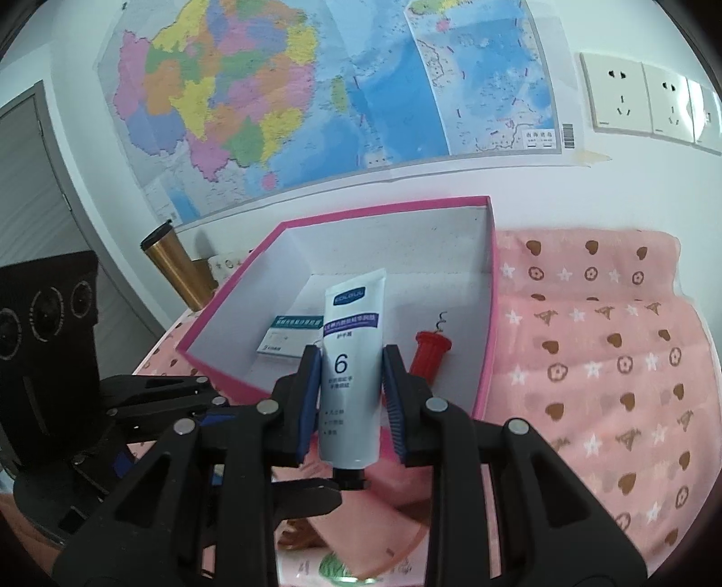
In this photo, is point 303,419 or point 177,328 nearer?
point 303,419

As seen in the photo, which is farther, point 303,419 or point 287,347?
point 287,347

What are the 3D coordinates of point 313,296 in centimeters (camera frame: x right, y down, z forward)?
(-5.4, 1.7, 40.5)

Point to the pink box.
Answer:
(489, 316)

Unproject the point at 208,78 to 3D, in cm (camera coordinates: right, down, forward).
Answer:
(-22.1, -32.0, 30.0)

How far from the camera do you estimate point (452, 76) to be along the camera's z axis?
0.680 ft

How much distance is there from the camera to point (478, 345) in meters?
0.248

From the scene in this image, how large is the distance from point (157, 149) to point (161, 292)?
821mm

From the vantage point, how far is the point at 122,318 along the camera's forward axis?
1.049 metres

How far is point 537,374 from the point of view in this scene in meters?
0.200

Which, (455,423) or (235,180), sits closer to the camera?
(455,423)

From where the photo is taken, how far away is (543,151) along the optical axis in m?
0.216

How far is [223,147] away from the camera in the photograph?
38.4 cm

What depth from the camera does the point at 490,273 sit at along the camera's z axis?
0.990ft

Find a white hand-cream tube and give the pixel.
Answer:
[352,375]

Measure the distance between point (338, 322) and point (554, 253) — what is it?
0.906ft

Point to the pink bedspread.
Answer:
(609,361)

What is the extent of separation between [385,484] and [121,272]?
1470 millimetres

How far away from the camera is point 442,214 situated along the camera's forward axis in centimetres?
28.3
